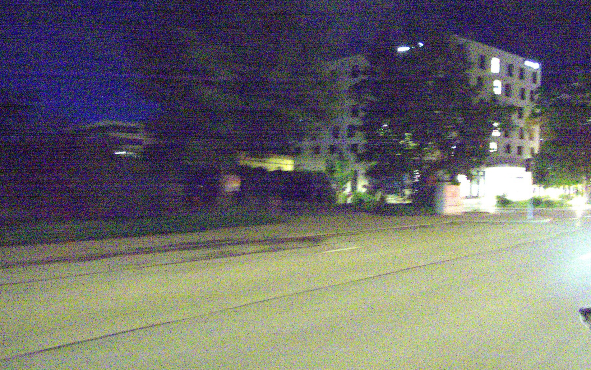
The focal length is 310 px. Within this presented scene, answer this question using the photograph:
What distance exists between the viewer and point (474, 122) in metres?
15.9

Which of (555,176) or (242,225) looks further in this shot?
(555,176)

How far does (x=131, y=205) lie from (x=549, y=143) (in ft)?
117

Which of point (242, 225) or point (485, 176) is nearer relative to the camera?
point (242, 225)

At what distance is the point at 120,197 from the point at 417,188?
13861mm

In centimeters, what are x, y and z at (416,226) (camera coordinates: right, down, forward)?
(437, 145, 1102)

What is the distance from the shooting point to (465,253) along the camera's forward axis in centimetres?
689

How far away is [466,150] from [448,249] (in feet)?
34.4

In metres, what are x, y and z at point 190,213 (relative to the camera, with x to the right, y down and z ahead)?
(-3.31, 0.86, 9.67)

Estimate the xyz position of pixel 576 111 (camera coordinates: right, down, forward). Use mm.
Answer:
(28988, -7226, 31387)

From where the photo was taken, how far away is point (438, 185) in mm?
16332

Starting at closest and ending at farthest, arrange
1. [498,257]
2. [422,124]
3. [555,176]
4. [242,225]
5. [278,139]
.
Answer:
[498,257] < [242,225] < [278,139] < [422,124] < [555,176]

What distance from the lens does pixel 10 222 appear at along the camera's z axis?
7.28 meters

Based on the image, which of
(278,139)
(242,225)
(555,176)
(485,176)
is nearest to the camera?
(242,225)

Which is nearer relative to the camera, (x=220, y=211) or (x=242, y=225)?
(x=242, y=225)

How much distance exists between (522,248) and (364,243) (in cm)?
379

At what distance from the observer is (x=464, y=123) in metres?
16.0

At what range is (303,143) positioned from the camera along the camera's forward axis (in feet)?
166

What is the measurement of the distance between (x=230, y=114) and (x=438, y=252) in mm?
6814

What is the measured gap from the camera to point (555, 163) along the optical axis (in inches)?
1141

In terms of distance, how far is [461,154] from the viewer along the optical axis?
16.4m

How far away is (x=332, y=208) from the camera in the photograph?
52.8 ft

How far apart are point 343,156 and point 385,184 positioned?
2761 centimetres
